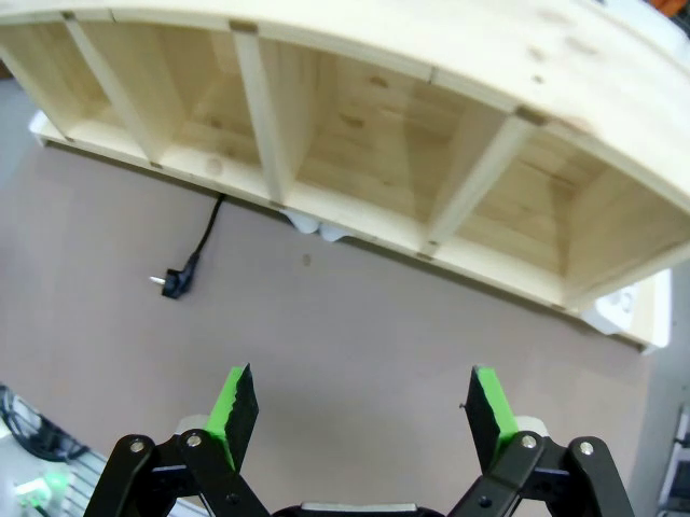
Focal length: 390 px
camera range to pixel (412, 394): 0.472 m
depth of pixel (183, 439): 0.095 m
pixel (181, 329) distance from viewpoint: 0.476 m
